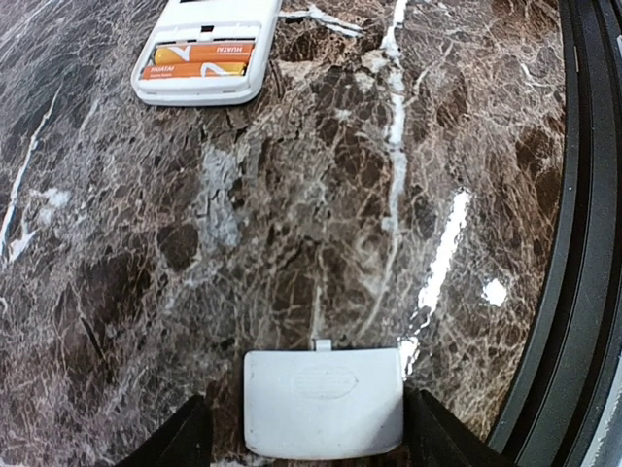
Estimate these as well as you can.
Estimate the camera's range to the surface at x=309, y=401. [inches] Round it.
That's 4 inches.

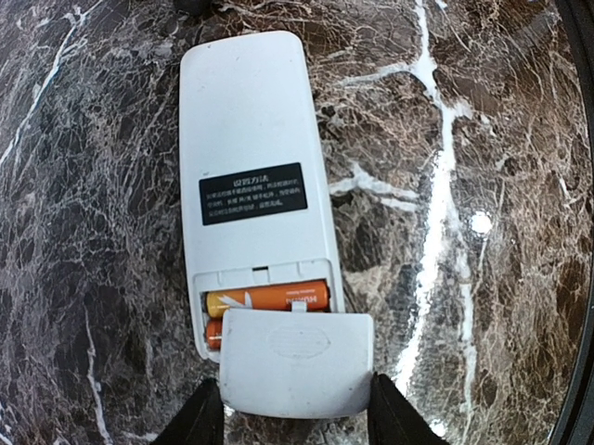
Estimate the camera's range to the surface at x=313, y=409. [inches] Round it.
That's 3 inches.

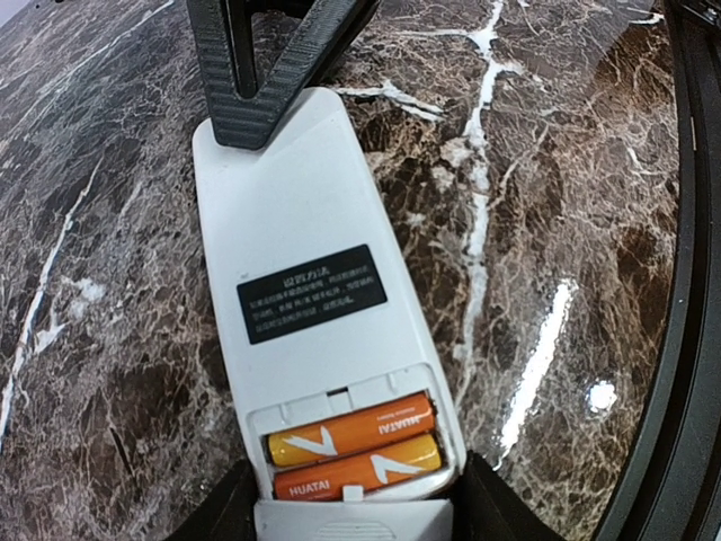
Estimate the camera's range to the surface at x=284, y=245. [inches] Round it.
That's 4 inches.

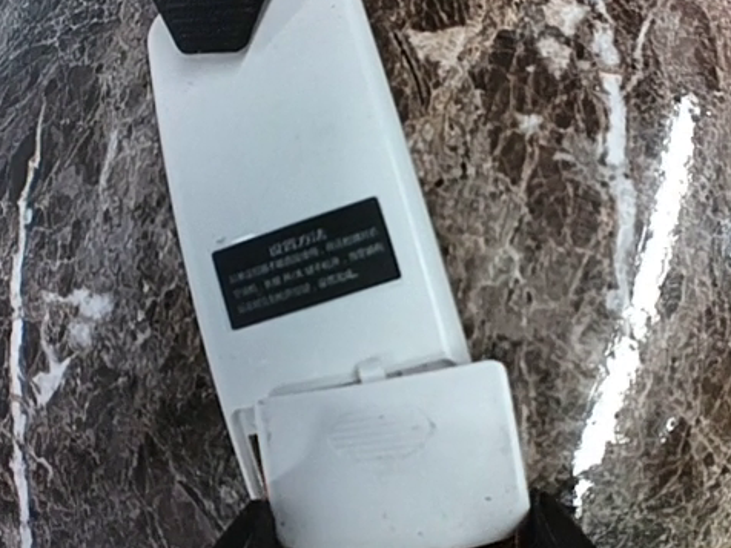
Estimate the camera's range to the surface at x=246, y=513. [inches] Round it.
That's 3 inches.

